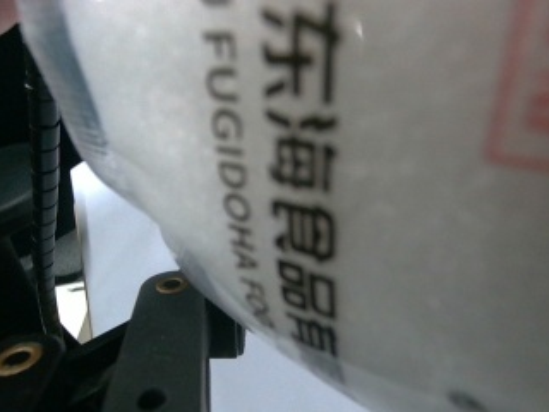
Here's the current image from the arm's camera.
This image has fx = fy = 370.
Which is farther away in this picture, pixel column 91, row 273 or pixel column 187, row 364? Pixel column 91, row 273
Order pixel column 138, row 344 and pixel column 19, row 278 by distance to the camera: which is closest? Pixel column 138, row 344
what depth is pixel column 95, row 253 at Approximately 12 in
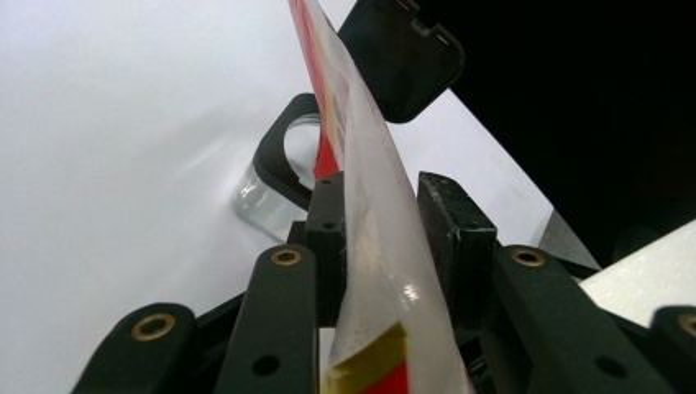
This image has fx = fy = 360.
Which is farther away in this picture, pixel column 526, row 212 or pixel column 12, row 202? Pixel column 526, row 212
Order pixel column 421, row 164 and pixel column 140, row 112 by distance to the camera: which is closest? Pixel column 140, row 112
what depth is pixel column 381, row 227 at Approximately 3 in
